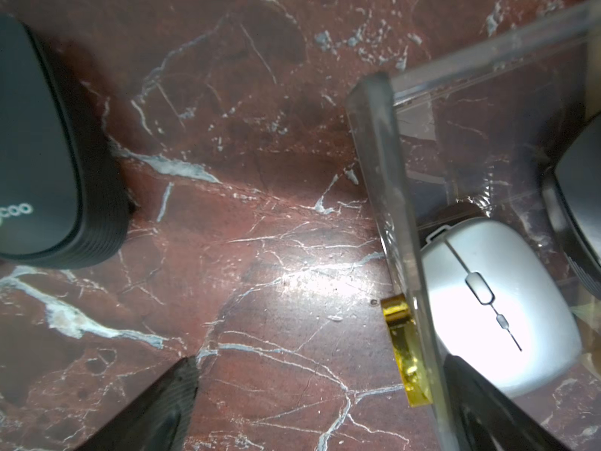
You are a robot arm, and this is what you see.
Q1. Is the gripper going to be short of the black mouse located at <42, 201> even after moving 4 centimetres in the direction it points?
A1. No.

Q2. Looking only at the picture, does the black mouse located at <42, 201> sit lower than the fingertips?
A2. No.

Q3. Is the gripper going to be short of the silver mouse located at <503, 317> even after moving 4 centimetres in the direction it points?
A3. No.

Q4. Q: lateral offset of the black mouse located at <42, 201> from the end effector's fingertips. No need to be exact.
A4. Left 4 inches.

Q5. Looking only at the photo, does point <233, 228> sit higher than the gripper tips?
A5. Yes.

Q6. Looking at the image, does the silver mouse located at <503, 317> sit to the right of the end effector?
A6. Yes.

